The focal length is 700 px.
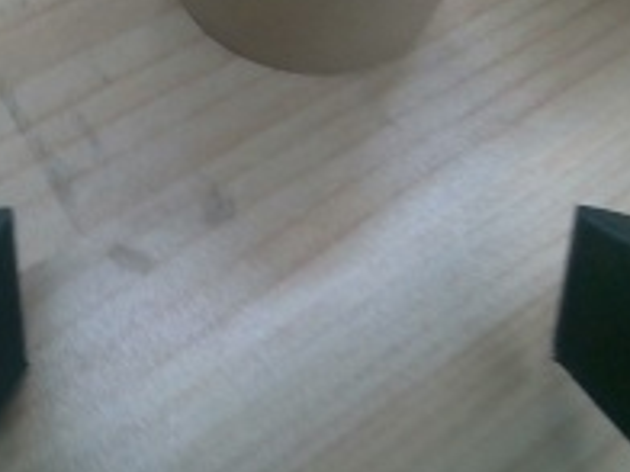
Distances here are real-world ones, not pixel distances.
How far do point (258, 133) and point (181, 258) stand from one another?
0.028 meters

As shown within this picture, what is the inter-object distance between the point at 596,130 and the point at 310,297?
2.61 inches

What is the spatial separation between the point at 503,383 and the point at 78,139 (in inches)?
3.25

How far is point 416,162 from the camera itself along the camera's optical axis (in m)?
0.131

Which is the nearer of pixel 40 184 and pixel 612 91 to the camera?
pixel 40 184

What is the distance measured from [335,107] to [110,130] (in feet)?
0.137

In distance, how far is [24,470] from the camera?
3.91 inches

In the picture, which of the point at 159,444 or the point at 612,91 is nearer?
the point at 159,444

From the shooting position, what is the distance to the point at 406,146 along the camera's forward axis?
131 millimetres

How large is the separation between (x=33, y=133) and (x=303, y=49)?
50mm

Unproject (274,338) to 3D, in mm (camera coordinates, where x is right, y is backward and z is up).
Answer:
(-7, -114, -17)

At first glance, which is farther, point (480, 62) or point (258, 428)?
point (480, 62)

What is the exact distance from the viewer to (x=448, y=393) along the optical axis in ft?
0.384

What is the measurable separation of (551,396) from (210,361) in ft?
0.183

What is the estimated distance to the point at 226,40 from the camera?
12.8 cm

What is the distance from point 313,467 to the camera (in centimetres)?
10.9

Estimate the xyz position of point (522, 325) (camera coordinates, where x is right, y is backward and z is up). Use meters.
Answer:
(0.034, -0.124, -0.015)

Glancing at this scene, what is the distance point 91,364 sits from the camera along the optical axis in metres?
0.106

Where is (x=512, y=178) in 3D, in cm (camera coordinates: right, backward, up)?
(3.6, -13.3, 1.1)

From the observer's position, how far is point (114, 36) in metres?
0.126

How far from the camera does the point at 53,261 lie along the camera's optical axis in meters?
0.110
